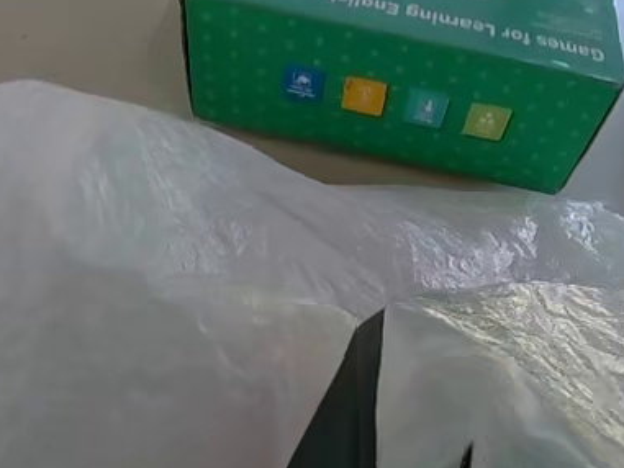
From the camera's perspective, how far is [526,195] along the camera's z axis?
318 mm

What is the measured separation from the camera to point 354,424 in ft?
0.222

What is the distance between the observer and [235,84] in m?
0.304

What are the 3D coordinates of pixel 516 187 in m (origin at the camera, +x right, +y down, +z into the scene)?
(0.103, -0.023, 0.320)

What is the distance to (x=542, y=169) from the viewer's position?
302 millimetres

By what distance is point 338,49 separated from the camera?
0.911 ft

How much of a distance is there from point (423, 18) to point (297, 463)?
237 millimetres

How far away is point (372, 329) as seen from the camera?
3.18 inches

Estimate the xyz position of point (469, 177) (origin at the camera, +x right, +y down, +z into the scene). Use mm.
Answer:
(78, -28, 320)

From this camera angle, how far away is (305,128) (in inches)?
12.39

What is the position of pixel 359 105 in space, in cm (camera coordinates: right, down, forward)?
(2.2, -5.8, 29.7)

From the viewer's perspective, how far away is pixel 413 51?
0.271 metres

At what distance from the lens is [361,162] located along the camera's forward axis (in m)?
0.326
